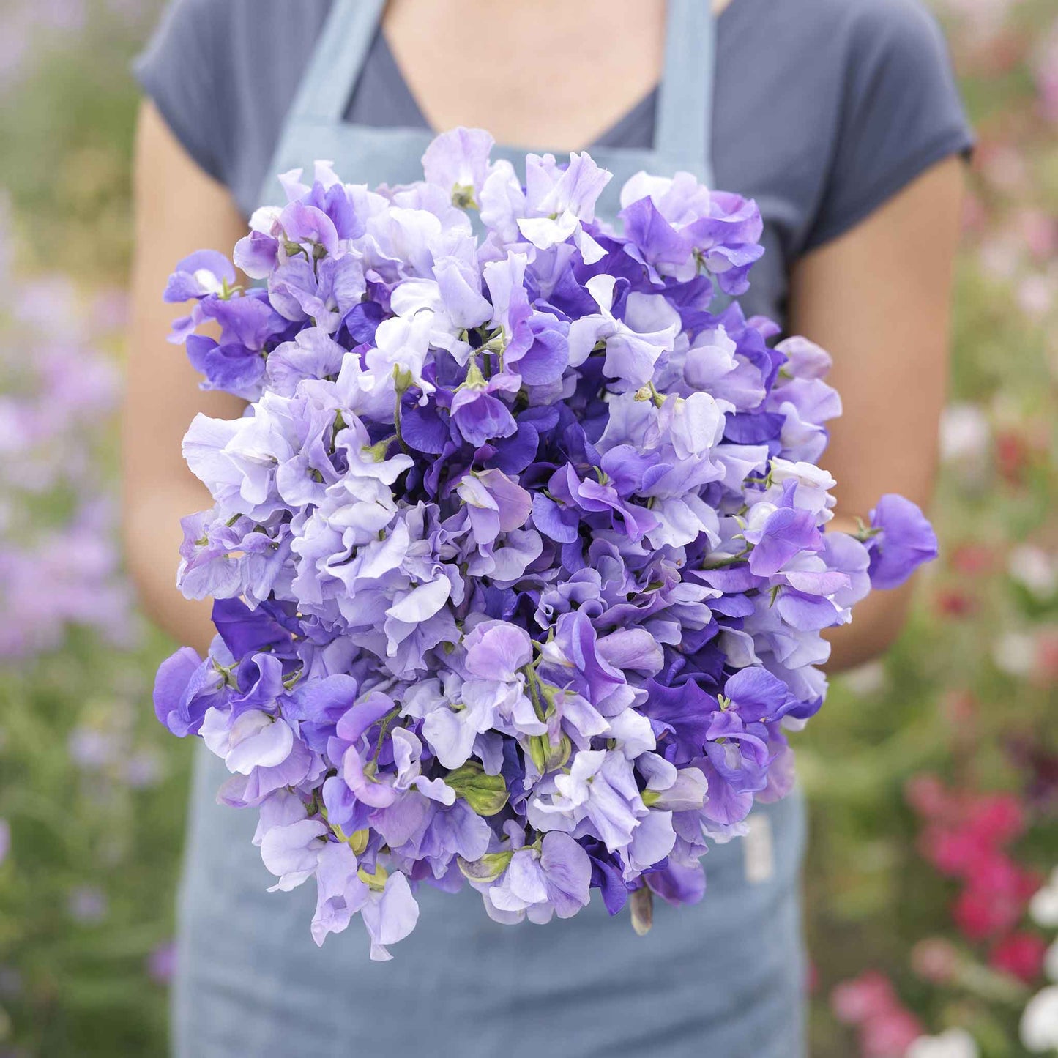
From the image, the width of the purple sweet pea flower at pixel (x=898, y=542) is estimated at 1.5 inches.
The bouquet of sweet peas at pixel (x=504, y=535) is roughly 12.0 inches across.
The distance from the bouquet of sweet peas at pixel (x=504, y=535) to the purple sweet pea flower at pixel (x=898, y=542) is 7.1 inches.
